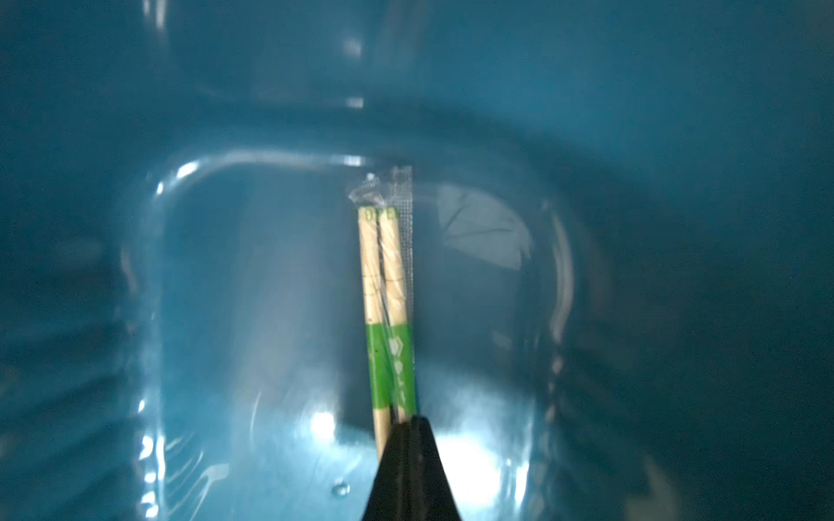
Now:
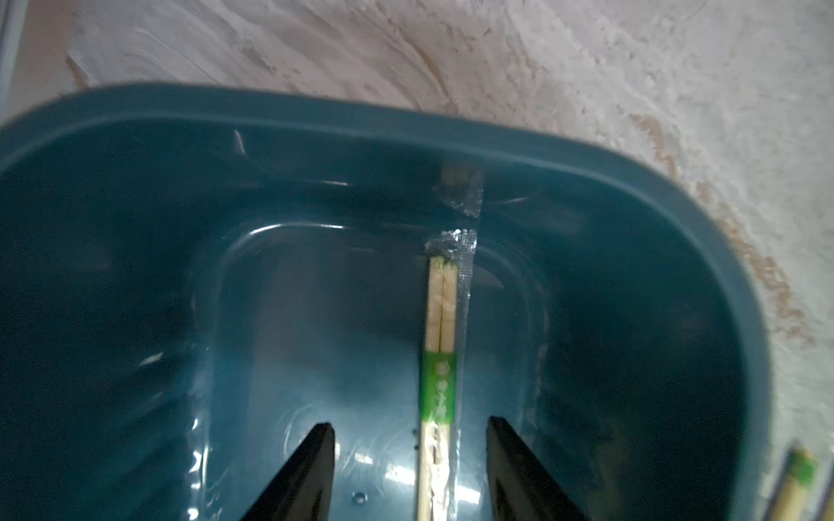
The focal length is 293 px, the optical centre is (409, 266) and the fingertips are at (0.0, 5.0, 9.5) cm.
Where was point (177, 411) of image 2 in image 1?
[115, 397]
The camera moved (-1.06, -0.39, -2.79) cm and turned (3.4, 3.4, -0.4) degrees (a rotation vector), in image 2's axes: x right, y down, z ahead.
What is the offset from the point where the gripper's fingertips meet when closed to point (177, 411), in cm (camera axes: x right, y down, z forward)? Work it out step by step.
Same point in image 1: (115, 397)
Lens distortion: small
Without the rotation = (115, 397) rotated by (-3.4, -3.4, 0.4) degrees = (67, 426)
Disparity in x = 67 - 177 = -110 px
Pixels from centre = 67 - 409 = -342 px
Depth = (focal length × move right - pixels from centre × move ahead) / disparity = (293 × (-1.06) - (-342) × (-2.79)) / (-110) = (-310.58 - 954.18) / (-110) = -1264.76 / (-110) = 11.5 cm
Right of the camera ≈ -9.1 cm
Down from the camera ≈ 5.3 cm
Offset = (right, down, depth) - fingertips = (-9.1, 5.3, 11.5) - (0.0, 5.0, 9.5) = (-9.1, 0.3, 2.0) cm
Between the fingers? no
